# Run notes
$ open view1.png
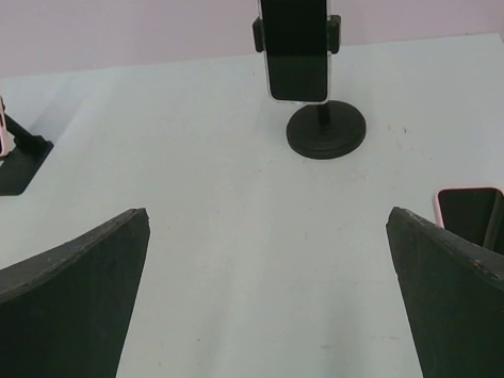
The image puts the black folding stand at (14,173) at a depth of 26 in.
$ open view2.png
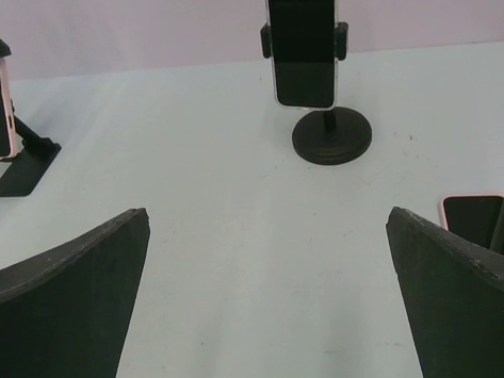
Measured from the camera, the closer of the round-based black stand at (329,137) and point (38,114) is the round-based black stand at (329,137).
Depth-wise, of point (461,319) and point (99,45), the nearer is point (461,319).
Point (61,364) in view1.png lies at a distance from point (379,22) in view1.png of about 28 in.
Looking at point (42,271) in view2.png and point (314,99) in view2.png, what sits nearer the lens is point (42,271) in view2.png.
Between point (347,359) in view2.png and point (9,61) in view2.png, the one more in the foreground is point (347,359) in view2.png.
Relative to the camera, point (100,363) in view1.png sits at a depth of 4 in.
